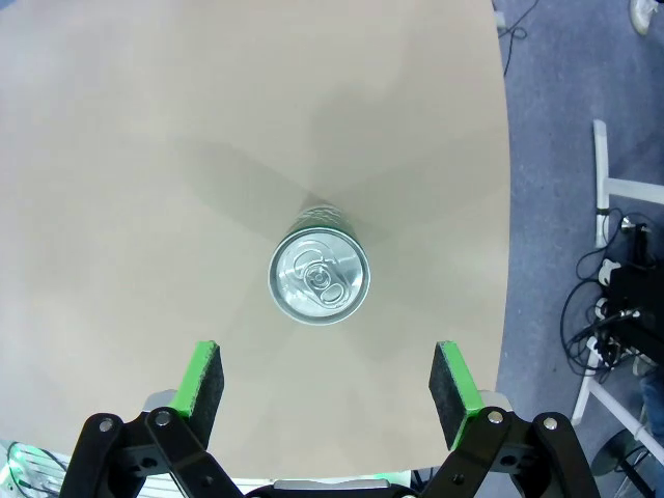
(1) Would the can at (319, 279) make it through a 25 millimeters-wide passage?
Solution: no
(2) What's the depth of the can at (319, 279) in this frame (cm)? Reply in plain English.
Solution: The z-distance from the camera to the can at (319, 279) is 19.1 centimeters.
